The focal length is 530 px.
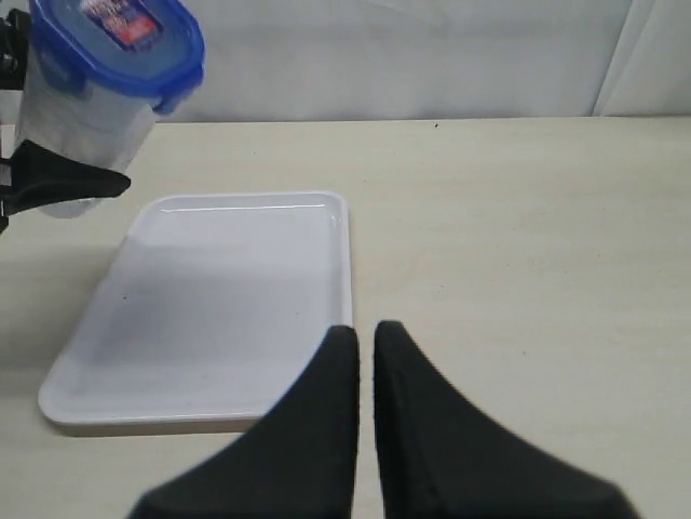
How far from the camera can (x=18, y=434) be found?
12.68 inches

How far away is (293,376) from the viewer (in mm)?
356

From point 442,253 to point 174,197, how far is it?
269 millimetres

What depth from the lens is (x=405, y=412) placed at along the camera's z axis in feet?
0.26

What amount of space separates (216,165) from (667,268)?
18.05 inches

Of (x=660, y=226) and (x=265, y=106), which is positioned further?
(x=265, y=106)

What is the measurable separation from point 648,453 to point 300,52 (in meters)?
0.56

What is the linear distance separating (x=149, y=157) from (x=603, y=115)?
0.58 m

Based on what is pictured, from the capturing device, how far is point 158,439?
32.0 centimetres

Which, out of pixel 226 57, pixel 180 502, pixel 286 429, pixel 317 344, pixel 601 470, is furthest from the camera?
pixel 226 57

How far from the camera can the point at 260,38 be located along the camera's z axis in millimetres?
664

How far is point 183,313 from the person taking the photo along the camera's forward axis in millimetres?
408

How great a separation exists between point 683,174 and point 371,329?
419 mm

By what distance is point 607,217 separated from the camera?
1.674 feet

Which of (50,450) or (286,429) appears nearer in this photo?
(286,429)

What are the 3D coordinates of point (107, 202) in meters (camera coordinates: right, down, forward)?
(-0.240, -0.036, 0.544)

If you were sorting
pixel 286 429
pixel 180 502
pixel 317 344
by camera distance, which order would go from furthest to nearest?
pixel 317 344 → pixel 286 429 → pixel 180 502

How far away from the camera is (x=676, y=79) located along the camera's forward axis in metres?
0.67

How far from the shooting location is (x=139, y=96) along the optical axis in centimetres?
25.3

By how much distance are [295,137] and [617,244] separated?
1.264 feet

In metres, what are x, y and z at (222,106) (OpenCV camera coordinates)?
(-0.164, -0.178, 0.722)

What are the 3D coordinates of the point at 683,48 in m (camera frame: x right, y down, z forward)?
(0.410, -0.229, 0.648)

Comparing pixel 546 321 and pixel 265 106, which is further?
pixel 265 106
